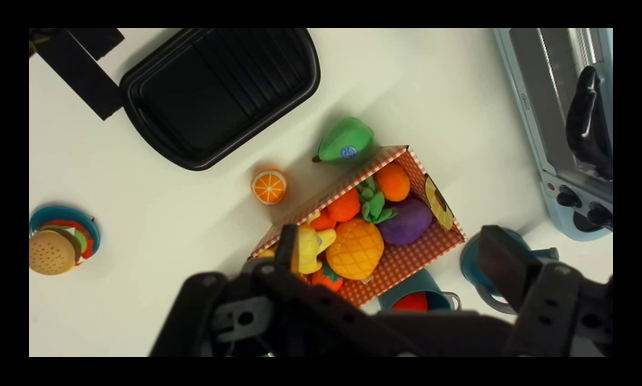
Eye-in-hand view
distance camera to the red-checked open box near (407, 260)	51.3 cm
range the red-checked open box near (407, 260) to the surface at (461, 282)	21.5 cm
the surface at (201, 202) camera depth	52.3 cm
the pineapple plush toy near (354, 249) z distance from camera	49.0 cm
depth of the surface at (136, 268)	55.8 cm
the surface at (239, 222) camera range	54.4 cm
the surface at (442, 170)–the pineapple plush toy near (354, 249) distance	20.0 cm
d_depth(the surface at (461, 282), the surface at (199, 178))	15.0 cm
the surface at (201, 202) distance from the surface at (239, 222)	6.7 cm
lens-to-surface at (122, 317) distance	59.6 cm
